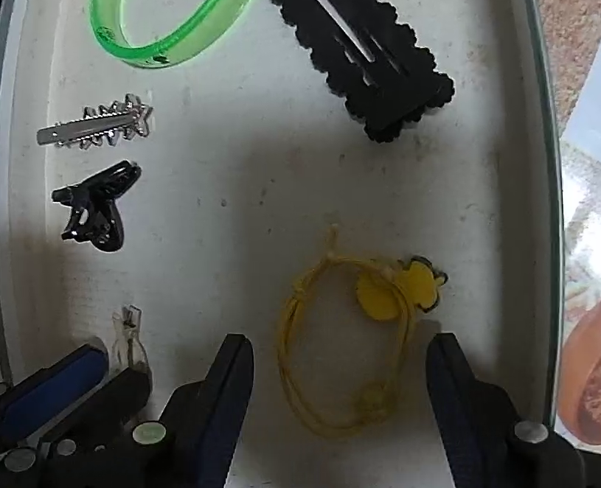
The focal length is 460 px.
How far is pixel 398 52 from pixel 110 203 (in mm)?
117

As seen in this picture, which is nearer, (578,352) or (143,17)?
(578,352)

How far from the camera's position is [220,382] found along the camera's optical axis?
0.098 m

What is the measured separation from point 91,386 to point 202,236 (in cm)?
8.3

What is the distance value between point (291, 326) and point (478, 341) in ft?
0.189

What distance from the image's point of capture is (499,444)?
75 millimetres

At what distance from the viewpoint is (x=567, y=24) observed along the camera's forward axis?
4.21 inches

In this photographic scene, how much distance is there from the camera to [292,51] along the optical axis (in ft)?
0.446

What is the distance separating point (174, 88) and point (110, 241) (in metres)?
0.063

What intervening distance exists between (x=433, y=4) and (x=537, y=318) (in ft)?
0.317

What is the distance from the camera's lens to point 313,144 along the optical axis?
13.5cm

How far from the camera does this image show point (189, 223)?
15.5cm

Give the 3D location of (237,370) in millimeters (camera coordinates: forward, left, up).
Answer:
(107, 15, -31)

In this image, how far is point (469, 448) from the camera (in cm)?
7.9

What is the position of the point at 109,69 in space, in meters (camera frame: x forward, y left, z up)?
(0.170, 0.082, 0.072)

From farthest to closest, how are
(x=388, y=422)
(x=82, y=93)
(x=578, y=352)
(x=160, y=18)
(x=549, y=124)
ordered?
(x=82, y=93) > (x=160, y=18) > (x=388, y=422) > (x=578, y=352) > (x=549, y=124)

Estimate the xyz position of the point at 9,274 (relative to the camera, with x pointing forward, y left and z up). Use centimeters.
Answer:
(17.4, 13.2, -1.4)

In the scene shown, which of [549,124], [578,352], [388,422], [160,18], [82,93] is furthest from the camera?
[82,93]

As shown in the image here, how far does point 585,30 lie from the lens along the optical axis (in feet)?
0.343

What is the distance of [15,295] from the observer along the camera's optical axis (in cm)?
17.7

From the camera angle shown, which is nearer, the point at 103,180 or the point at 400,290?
the point at 400,290

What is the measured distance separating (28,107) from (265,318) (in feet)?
0.498
